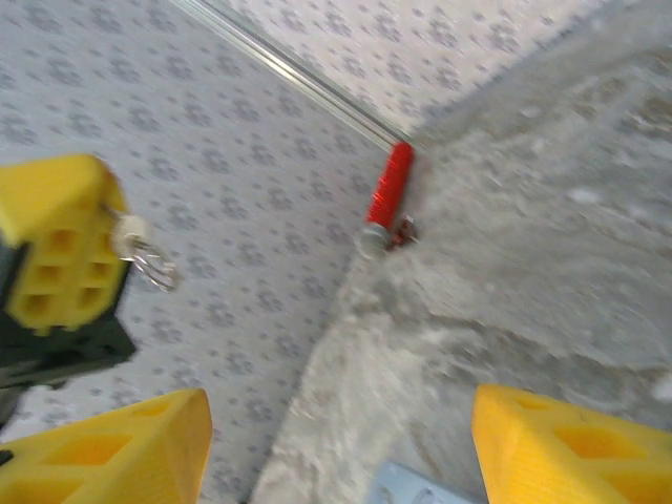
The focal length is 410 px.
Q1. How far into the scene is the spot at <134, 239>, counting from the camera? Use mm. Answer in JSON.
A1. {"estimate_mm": 150}

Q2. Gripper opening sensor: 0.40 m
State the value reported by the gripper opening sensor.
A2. The gripper opening sensor reads 0.40 m.

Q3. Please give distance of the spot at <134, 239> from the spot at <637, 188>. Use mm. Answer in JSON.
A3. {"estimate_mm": 347}

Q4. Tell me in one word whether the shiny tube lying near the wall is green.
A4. Red

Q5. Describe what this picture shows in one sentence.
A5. Yellow gripper fingers are seen over a grey marbled surface, with a shiny red tube lying near a wall covered in a repeating grey pattern.

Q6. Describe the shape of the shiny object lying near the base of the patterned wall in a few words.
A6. A long, thin cylinder

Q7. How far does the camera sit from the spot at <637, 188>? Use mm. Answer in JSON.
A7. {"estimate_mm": 311}

